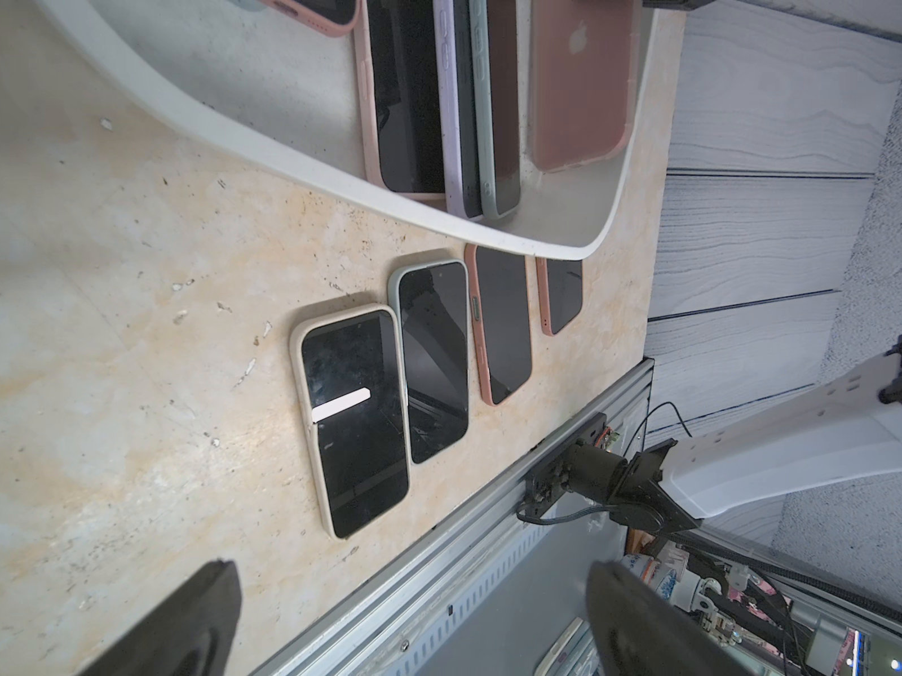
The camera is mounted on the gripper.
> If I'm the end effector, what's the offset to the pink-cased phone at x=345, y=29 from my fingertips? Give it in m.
Left by 0.028m / up by 0.141m / forward by 0.181m
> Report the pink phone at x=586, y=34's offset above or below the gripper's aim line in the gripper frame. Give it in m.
Up by 0.154m
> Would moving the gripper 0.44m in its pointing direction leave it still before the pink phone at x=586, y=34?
No
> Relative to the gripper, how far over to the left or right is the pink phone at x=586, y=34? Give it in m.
Right by 0.124m
